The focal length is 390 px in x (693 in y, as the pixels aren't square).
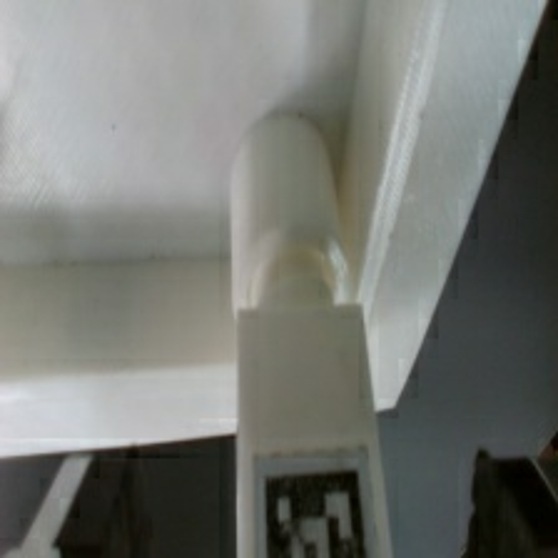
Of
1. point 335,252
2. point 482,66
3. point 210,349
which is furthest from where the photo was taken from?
point 210,349

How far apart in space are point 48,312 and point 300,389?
85 mm

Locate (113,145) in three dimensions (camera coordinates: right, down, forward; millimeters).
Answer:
(-48, -21, 112)

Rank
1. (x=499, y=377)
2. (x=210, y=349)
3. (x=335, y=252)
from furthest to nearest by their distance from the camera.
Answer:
(x=499, y=377), (x=210, y=349), (x=335, y=252)

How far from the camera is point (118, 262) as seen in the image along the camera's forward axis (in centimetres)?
13.2

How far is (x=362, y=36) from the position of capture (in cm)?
10.4

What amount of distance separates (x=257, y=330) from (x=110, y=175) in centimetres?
5.6

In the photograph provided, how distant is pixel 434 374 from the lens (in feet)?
0.646

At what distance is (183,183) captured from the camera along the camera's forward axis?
0.120 metres

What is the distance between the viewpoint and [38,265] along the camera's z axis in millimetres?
129

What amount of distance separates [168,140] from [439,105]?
0.072 meters

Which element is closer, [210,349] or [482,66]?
[482,66]

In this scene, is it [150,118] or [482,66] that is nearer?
[482,66]

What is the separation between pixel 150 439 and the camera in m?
0.135

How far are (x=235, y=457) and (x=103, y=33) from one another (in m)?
0.149

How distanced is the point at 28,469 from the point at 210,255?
0.432 ft

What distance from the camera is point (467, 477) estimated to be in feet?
0.857

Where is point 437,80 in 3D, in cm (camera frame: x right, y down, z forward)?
(3.2, -2.3, 8.2)

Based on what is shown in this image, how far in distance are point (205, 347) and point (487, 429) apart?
0.185m

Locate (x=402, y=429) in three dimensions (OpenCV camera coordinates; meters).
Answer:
(0.066, 0.049, 0.220)

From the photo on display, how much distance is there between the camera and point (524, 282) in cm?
17.0

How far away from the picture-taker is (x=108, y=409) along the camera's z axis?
12.4 cm

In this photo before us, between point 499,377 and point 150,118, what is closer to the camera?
point 150,118
